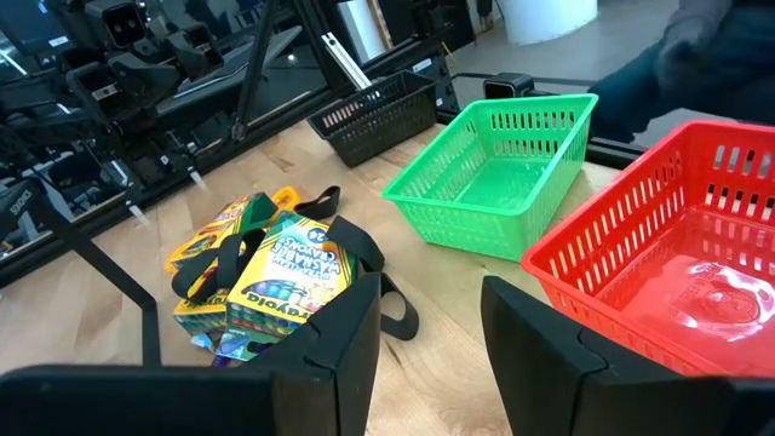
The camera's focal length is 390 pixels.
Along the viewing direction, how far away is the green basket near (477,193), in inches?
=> 15.9 in
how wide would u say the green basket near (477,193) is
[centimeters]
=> 18.4 cm
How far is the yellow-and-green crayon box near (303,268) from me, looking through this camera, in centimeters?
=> 30.1 cm
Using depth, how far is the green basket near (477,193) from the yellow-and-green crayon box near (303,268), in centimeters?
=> 19.9 cm
